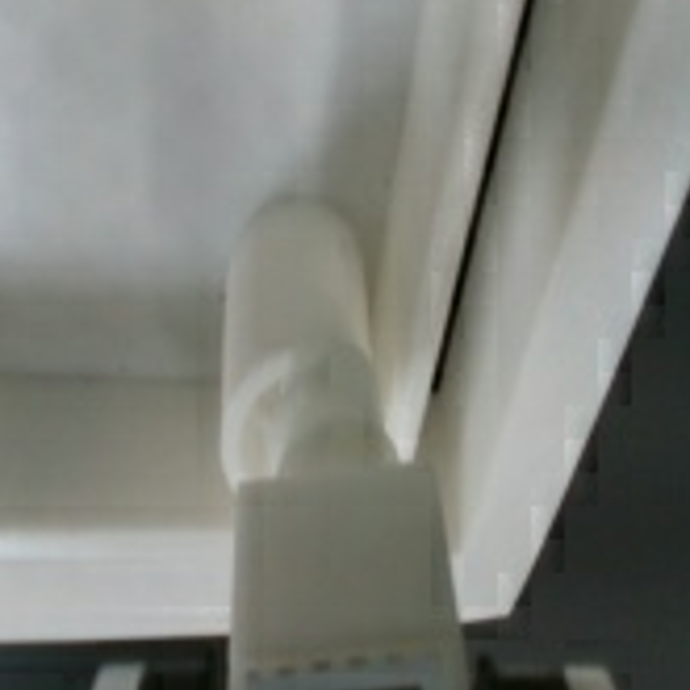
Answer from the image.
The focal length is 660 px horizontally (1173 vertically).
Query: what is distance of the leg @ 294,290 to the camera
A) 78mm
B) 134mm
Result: B
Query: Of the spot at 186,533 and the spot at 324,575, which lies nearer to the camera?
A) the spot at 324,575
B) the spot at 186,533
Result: A
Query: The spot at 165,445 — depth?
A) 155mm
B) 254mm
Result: A
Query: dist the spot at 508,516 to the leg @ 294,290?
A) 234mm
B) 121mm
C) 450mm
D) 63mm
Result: D
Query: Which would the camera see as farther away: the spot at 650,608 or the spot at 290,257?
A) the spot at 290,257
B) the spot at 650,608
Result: B
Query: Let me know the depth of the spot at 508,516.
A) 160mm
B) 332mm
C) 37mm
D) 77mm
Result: A
